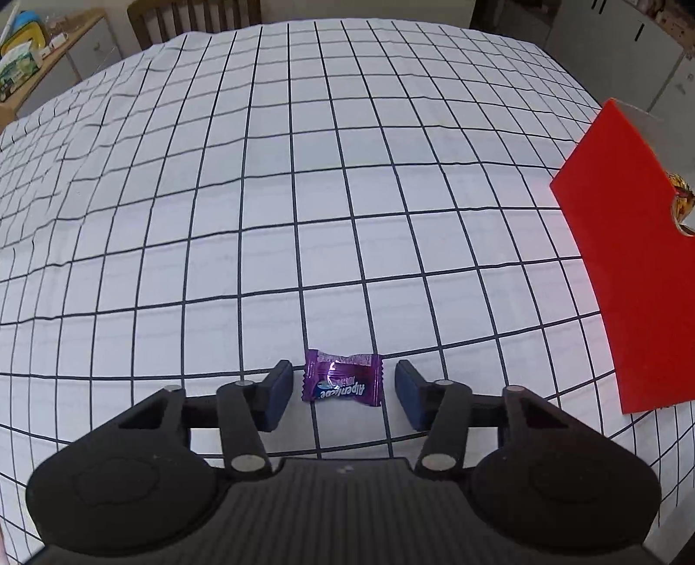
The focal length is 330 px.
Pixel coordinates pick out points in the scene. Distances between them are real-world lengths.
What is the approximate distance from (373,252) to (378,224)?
0.021m

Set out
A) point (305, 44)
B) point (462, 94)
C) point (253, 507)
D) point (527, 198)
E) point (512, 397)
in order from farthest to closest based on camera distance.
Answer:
point (305, 44)
point (462, 94)
point (527, 198)
point (512, 397)
point (253, 507)

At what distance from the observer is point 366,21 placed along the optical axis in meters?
0.343

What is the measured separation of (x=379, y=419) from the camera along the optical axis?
0.161m

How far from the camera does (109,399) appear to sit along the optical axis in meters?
0.155

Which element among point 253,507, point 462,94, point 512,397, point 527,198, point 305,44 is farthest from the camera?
point 305,44

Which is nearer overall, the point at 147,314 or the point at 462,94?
the point at 147,314

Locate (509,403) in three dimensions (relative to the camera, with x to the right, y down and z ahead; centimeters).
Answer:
(4.8, 3.3, 8.2)

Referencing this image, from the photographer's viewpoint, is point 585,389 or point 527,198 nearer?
point 585,389

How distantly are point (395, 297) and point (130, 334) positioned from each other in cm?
16.7

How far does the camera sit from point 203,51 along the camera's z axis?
12.17 inches

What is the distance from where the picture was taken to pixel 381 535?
41 mm

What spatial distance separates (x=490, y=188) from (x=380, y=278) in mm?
120

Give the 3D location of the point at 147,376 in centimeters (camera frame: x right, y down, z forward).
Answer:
(-11.7, 5.1, 16.3)

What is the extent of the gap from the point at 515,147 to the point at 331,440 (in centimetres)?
27.8

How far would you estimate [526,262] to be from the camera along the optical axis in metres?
0.200

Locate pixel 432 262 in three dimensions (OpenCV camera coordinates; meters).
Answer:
(0.054, -0.017, 0.197)

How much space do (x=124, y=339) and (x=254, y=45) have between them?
14.35 inches

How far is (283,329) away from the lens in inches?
7.01

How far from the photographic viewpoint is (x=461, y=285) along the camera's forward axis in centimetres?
19.2

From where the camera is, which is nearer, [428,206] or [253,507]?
[253,507]

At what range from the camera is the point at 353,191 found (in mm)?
217

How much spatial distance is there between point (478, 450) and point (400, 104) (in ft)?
0.915
